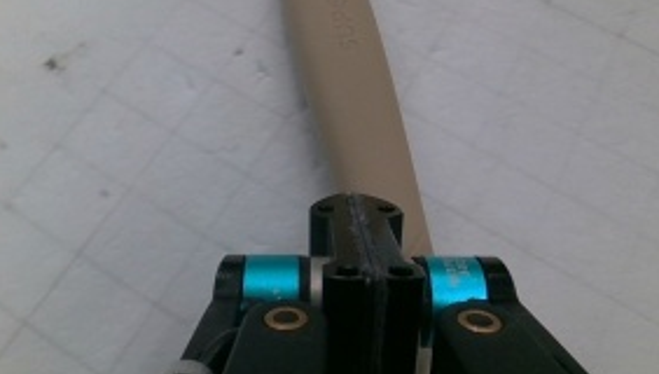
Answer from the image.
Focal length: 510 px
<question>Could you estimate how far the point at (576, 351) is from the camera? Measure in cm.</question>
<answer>12.0 centimetres</answer>
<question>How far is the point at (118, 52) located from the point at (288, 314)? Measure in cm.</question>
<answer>10.7 centimetres</answer>
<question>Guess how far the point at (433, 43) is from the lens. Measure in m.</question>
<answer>0.152 metres</answer>
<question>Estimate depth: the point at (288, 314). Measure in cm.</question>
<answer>6.8 centimetres</answer>
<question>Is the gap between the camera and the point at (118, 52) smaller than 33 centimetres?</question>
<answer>yes</answer>
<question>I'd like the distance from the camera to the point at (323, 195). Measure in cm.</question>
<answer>12.9 centimetres</answer>
